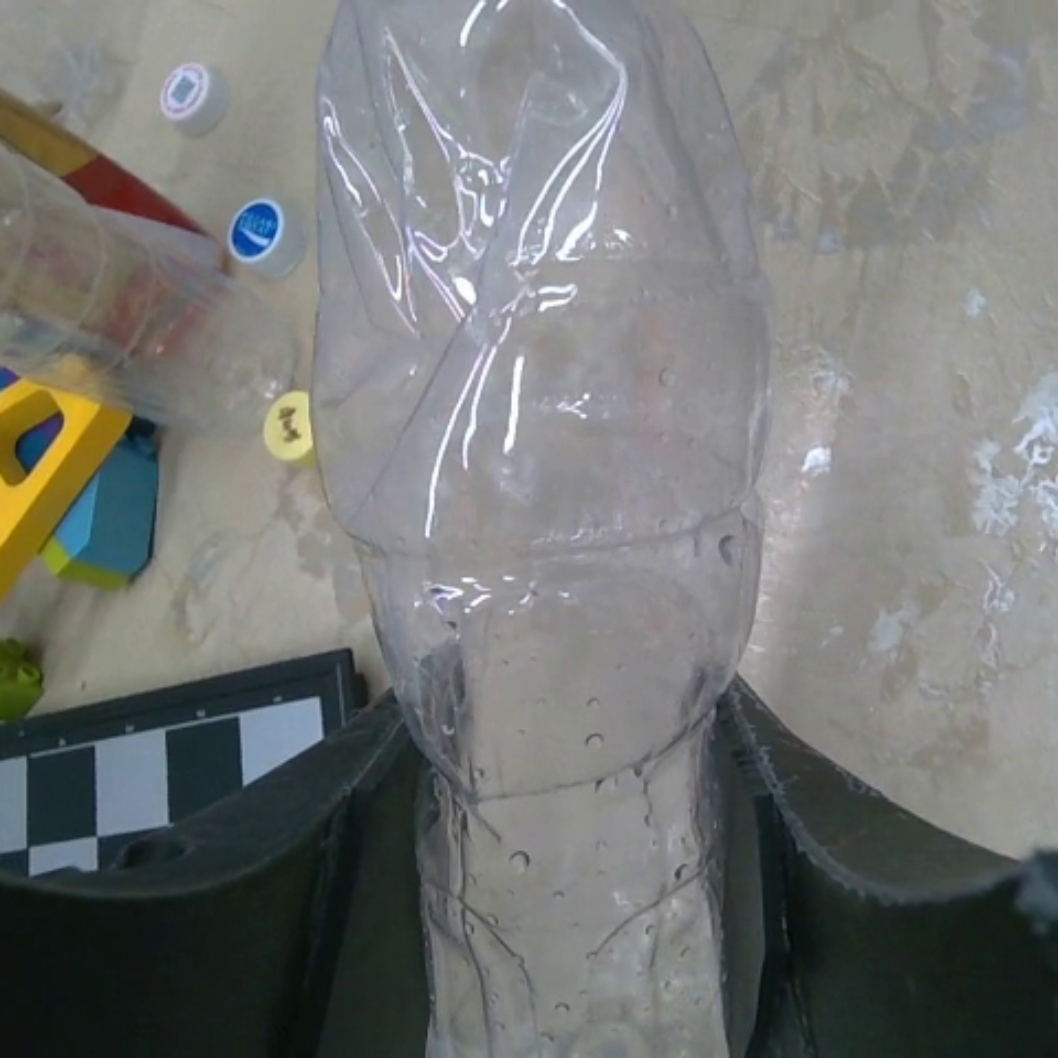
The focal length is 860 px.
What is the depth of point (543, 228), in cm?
8.3
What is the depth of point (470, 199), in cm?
8.4
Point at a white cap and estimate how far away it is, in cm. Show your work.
Position in the image: (197, 93)
Edges: (172, 120), (217, 75)
Size in pixels = √((217 - 172)² + (120 - 75)²) = 64 px
Physical size ≈ 3.0 cm
Distance from the camera = focal length · physical size / size in pixels = 860 · 3.0 / 64 = 40.3 cm
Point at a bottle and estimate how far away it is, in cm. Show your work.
Position in the image: (113, 307)
Edges: (33, 378), (115, 212)
Size in pixels = √((115 - 33)² + (378 - 212)²) = 185 px
Physical size ≈ 6.0 cm
Distance from the camera = focal length · physical size / size in pixels = 860 · 6.0 / 185 = 27.9 cm
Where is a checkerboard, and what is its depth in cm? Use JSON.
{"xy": [45, 794], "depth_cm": 33.9}
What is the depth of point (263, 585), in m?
0.347
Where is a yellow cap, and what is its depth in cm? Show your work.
Position in the image: (289, 417)
Edges: (289, 393), (289, 463)
Size in pixels = 463 - 393 = 70 px
Physical size ≈ 2.9 cm
Distance from the camera = focal length · physical size / size in pixels = 860 · 2.9 / 70 = 35.6 cm
